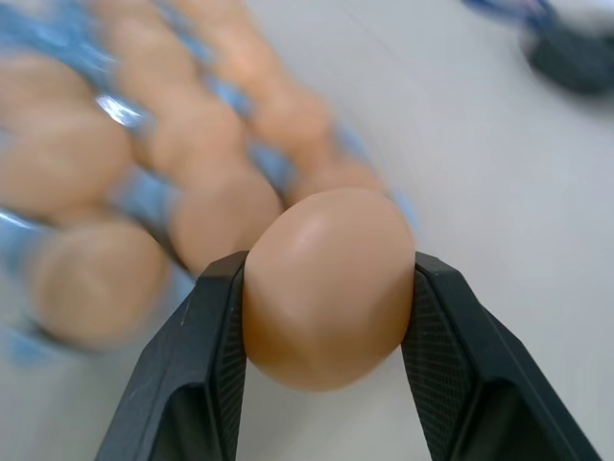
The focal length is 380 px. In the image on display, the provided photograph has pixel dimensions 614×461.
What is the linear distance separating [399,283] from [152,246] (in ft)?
0.218

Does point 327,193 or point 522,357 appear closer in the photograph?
point 522,357

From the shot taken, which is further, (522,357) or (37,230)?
(37,230)

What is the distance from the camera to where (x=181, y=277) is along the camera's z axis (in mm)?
111

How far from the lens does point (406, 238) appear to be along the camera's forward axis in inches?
3.32

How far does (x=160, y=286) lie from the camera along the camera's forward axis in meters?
0.102

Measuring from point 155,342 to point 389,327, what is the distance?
0.046 meters

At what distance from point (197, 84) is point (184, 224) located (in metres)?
0.070

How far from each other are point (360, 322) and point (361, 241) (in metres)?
0.016

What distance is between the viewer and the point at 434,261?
83mm

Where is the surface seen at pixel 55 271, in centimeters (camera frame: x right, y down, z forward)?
(-6.0, 1.0, 9.1)

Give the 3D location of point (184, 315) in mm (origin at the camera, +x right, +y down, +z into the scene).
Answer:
(-20, 15, 66)

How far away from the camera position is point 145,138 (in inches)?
5.04

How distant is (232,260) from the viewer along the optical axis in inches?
3.27

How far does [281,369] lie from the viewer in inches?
3.04

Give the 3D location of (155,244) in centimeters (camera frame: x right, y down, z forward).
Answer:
(-4.1, 0.4, 10.7)

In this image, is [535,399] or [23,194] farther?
[23,194]

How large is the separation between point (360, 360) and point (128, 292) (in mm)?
59

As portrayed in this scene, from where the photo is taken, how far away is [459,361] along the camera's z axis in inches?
2.40

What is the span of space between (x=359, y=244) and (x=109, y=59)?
5.68 inches

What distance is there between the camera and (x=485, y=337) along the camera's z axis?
62mm
